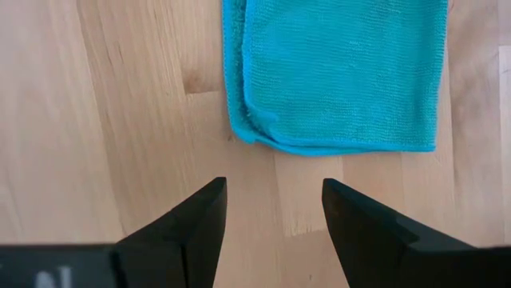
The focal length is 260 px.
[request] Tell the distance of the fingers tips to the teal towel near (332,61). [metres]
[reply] Around 0.099 metres, I'd say.
